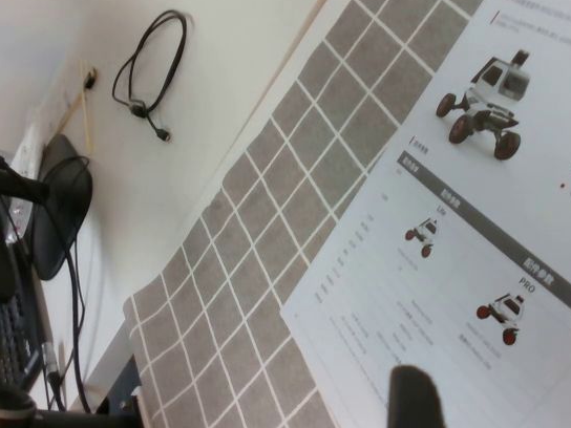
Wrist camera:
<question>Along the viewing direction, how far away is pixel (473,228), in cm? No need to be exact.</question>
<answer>Roughly 37 cm.</answer>
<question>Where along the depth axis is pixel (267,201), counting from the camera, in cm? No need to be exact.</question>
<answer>53 cm, roughly.</answer>
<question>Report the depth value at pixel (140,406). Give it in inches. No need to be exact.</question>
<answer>Close to 23 in.</answer>
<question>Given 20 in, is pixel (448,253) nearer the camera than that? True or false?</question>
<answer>True.</answer>
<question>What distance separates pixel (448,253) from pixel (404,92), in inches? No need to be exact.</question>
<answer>Somewhere around 5 in.</answer>
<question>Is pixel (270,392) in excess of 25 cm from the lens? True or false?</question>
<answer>True.</answer>
